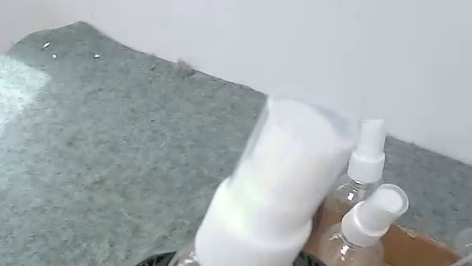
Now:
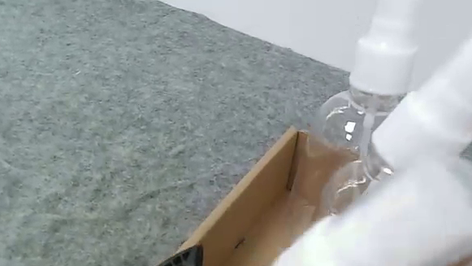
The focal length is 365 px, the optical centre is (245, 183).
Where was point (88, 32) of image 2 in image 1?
[165, 109]
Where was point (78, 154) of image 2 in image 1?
[172, 206]
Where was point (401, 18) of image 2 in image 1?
[372, 144]
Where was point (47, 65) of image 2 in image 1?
[141, 139]
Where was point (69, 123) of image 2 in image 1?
[163, 183]
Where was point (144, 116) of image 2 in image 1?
[212, 175]
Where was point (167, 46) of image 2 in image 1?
[223, 116]
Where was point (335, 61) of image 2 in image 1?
[352, 119]
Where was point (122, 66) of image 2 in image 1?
[192, 136]
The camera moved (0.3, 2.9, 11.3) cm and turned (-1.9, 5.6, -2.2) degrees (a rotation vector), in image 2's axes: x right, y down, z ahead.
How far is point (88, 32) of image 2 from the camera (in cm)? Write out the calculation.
In image 1: (165, 109)
Lens distortion: small
With the camera's turn undone = (165, 109) rotated by (1.9, -5.6, 2.2) degrees = (129, 90)
Parallax in y = 90 - 32 = 58 px
Pixels from centre = 90 - 183 = -93 px
Depth = (focal length × move down - pixels from centre × move ahead) / parallax = (365 × 2.9 - (-93) × 11.3) / 58 = (1058.5 - (-1050.9)) / 58 = 2109.4 / 58 = 36.4 cm
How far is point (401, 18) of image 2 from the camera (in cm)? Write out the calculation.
In image 1: (372, 144)
Lens distortion: small
With the camera's turn undone = (372, 144) rotated by (1.9, -5.6, 2.2) degrees = (335, 137)
Parallax in y = 137 - 18 = 119 px
Pixels from centre = 137 - 183 = -46 px
Depth = (focal length × move down - pixels from centre × move ahead) / parallax = (365 × 2.9 - (-46) × 11.3) / 119 = (1058.5 - (-519.8)) / 119 = 1578.3 / 119 = 13.3 cm
